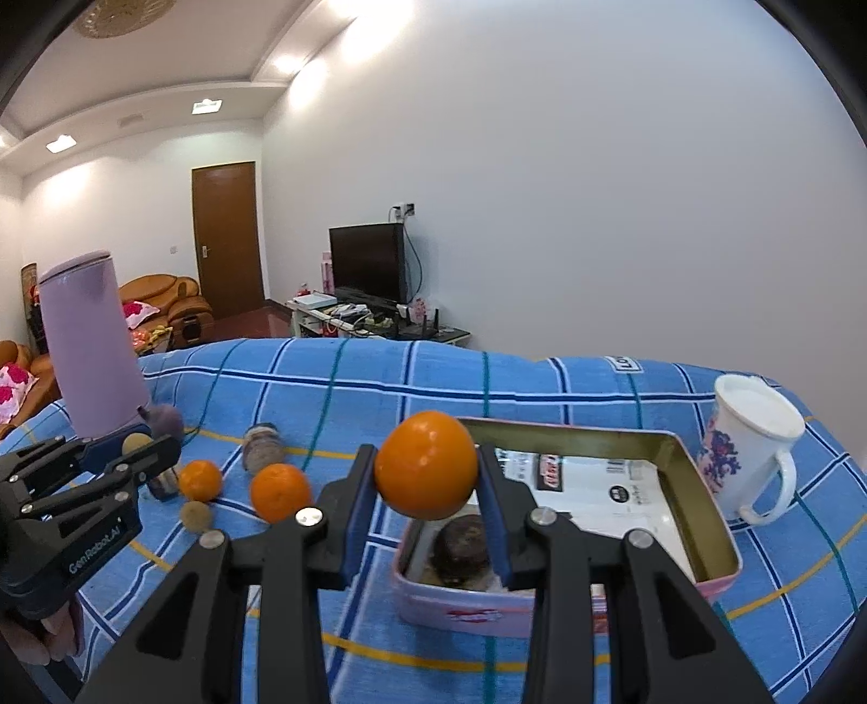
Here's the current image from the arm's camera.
Q: Can you tell how far the orange near (426, 470) is from the camera? (Unit: inches)
A: roughly 3.8 inches
Q: the orange near (426, 470), width
(Unit: inches)
A: roughly 1.3 inches
